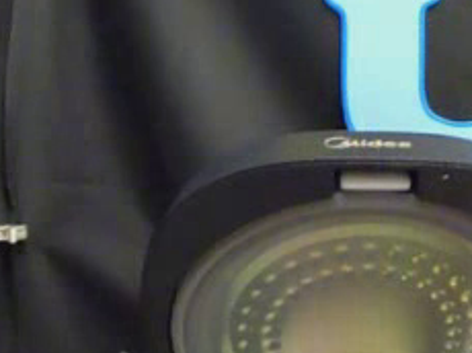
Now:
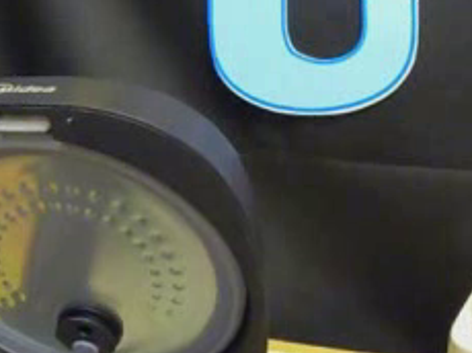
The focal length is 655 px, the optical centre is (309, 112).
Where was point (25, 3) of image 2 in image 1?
[137, 54]
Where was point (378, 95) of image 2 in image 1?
out of view
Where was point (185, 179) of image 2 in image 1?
out of view
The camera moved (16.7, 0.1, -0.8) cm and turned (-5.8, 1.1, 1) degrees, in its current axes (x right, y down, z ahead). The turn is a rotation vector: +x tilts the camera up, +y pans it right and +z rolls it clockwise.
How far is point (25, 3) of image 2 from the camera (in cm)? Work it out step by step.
Match in image 1: (137, 54)
Lens distortion: too large to triangulate
Estimated depth ≈ 93.8 cm
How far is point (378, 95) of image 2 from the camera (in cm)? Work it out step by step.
Match in image 1: out of view, so can't triangulate
Estimated depth ≈ 82.5 cm
